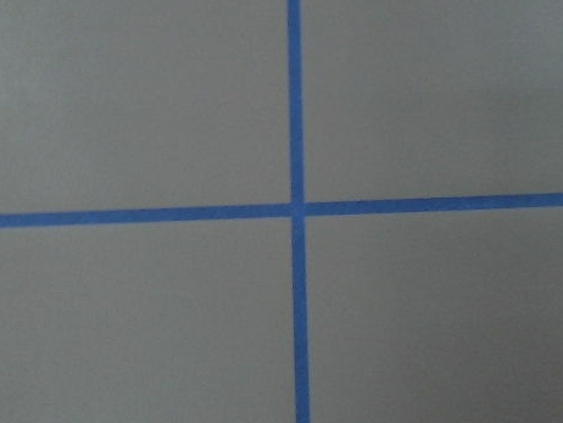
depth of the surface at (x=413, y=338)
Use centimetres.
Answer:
Approx. 39.1 cm.
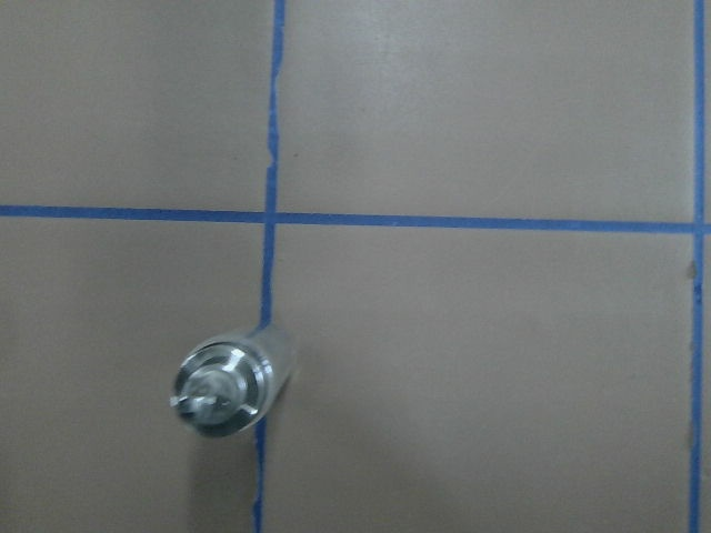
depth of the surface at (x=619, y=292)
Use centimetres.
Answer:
Approx. 47.8 cm.
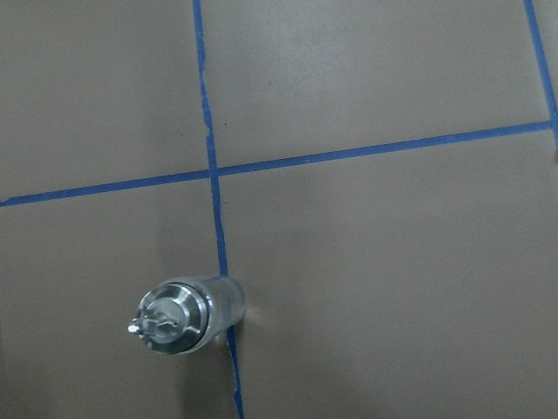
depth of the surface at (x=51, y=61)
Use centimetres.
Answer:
Approx. 51.5 cm.
